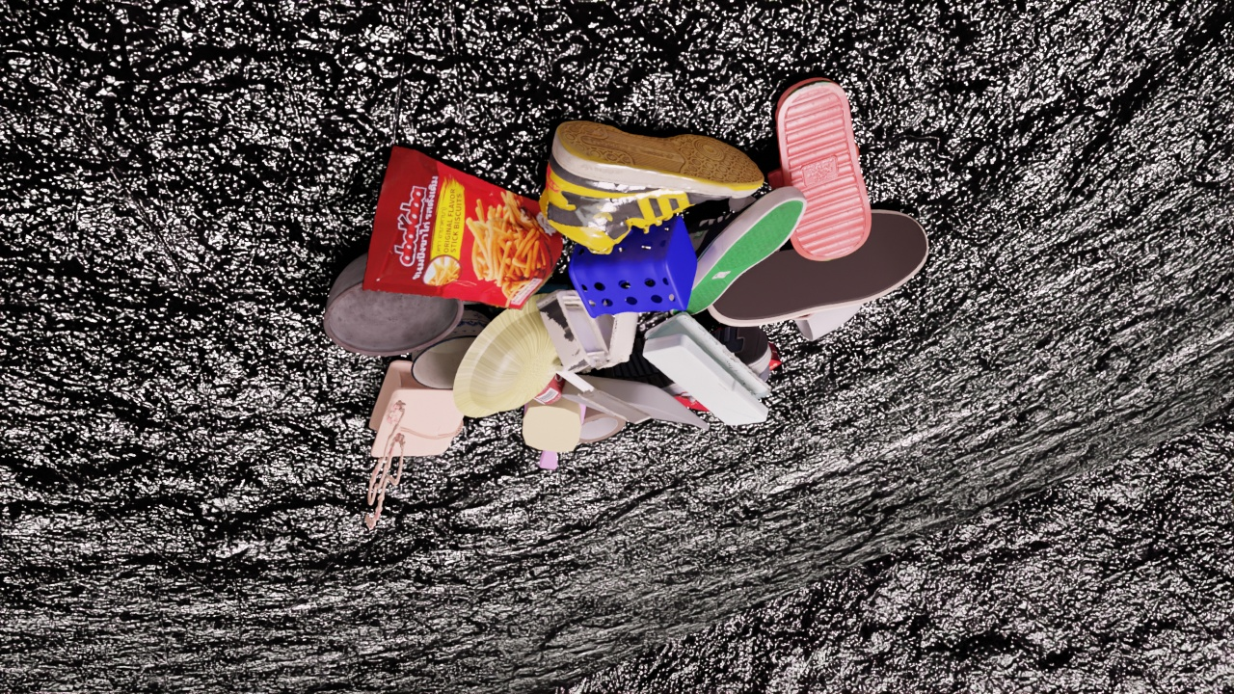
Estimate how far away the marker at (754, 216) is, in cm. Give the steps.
Opposite edges: (729, 223), (796, 223)
Real size parallel to the image plane ≈ 8.0 cm
Size in pixels = 796 - 729 = 67 px
Focal length ≈ 880 px
Depth = focal length * real size / size in pixels = 880 * 8.0 / 67 = 105.1 cm
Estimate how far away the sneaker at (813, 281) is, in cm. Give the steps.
Opposite edges: (717, 320), (925, 231)
Real size parallel to the image plane ≈ 29.7 cm
Size in pixels = sqrt((925 - 717)^2 + (320 - 231)^2) = 226 px
Depth = focal length * real size / size in pixels = 880 * 29.7 / 226 = 115.6 cm
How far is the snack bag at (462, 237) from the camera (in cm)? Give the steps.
Opposite edges: (375, 215), (562, 253)
Real size parallel to the image plane ≈ 19.4 cm
Size in pixels = sqrt((562 - 375)^2 + (253 - 215)^2) = 191 px
Depth = focal length * real size / size in pixels = 880 * 19.4 / 191 = 89.4 cm
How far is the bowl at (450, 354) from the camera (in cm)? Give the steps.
Opposite edges: (469, 309), (425, 386)
Real size parallel to the image plane ≈ 10.8 cm
Size in pixels = sqrt((469 - 425)^2 + (386 - 309)^2) = 89 px
Depth = focal length * real size / size in pixels = 880 * 10.8 / 89 = 106.8 cm
